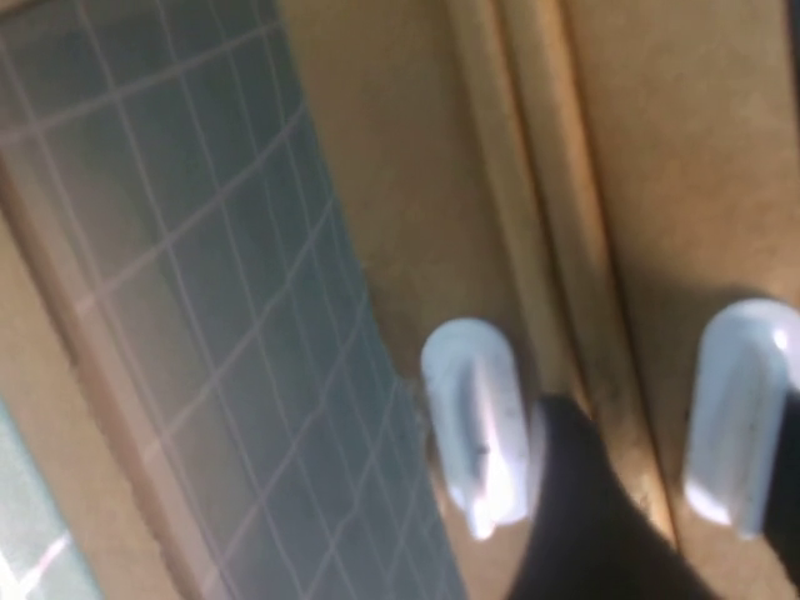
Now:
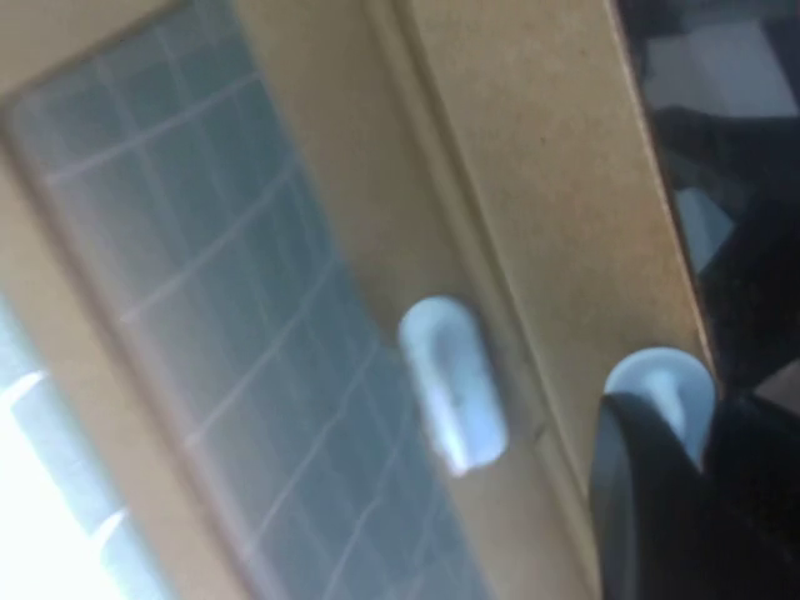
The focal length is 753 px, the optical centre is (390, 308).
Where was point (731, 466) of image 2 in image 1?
on the gripper
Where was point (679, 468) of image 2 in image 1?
on the gripper
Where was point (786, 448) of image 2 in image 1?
on the gripper
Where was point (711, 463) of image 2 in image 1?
on the gripper
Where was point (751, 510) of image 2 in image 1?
on the gripper
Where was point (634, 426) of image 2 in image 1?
on the gripper
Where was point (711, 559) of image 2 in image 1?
on the gripper
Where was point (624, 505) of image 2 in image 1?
on the gripper
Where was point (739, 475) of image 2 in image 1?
on the gripper
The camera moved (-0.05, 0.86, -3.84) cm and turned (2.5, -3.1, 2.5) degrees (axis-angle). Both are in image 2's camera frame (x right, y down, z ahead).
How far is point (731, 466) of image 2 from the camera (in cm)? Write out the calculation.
Same point in image 1: it moves with the camera, so can't triangulate
Estimated depth ≈ 10.9 cm
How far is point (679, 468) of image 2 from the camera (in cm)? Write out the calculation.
Same point in image 1: it moves with the camera, so can't triangulate
Estimated depth ≈ 8.8 cm
